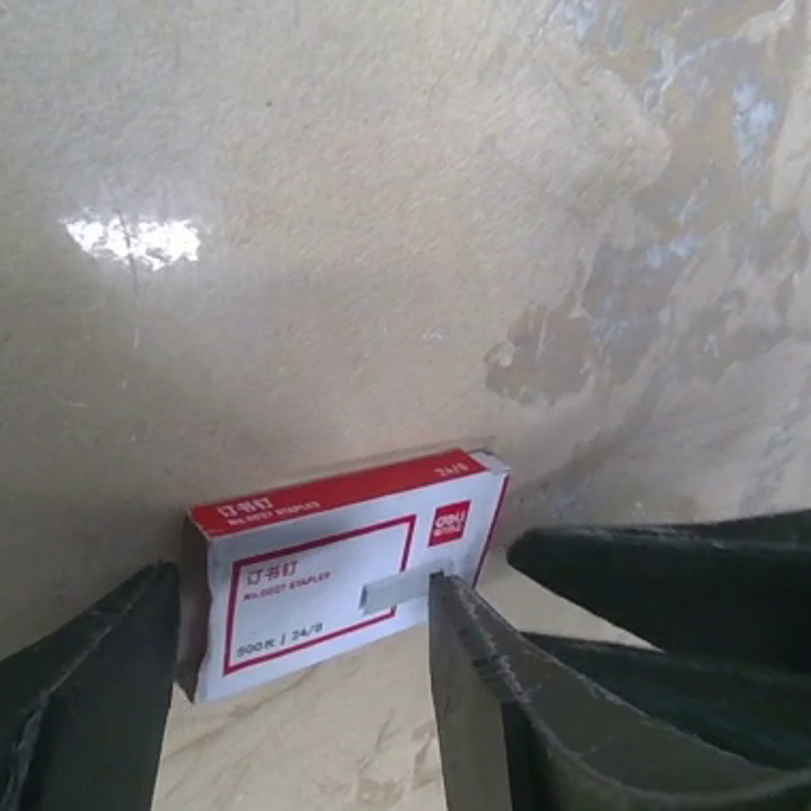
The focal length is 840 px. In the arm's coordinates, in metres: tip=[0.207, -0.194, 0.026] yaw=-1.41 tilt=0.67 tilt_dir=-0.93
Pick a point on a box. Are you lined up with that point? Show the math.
Box: pixel (304, 573)
Going straight down, the gripper lands at: (280, 566)
Error right in the picture ~ 0.004 m
Error up in the picture ~ -0.004 m
Picture right, in the arm's axes = (cos(yaw), sin(yaw)) = (cos(-1.41), sin(-1.41)) = (0.160, -0.987)
Picture up, in the arm's axes = (-sin(yaw), cos(yaw)) = (0.987, 0.160)
Move = error right * picture right + error up * picture up = 0.004 * (0.160, -0.987) + (-0.004) * (0.987, 0.160) = (-0.003, -0.005) m
Goal = tip + move = (0.207, -0.194) + (-0.003, -0.005) = (0.204, -0.199) m
Distance to move = sqrt((-0.003)**2 + (-0.005)**2) = 0.006 m
Lined up (within 0.02 m)? 0.006 < 0.02, so yes
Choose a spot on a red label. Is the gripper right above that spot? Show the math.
Red label: pixel (451, 519)
Going straight down, the gripper lands at: (280, 566)
Error right in the picture ~ 0.042 m
Error up in the picture ~ -0.007 m (as if seen from straight overhead; perspective puts the point's pixel above the landing spot)
Picture right, in the arm's axes = (cos(yaw), sin(yaw)) = (cos(-1.41), sin(-1.41)) = (0.160, -0.987)
Picture up, in the arm's axes = (-sin(yaw), cos(yaw)) = (0.987, 0.160)
Move = error right * picture right + error up * picture up = 0.042 * (0.160, -0.987) + (-0.007) * (0.987, 0.160) = (0.000, -0.043) m
Goal = tip + move = (0.207, -0.194) + (0.000, -0.043) = (0.207, -0.237) m
Distance to move = sqrt(0.000**2 + (-0.043)**2) = 0.043 m
Lined up (within 0.02 m)? 0.043 >= 0.02, so no
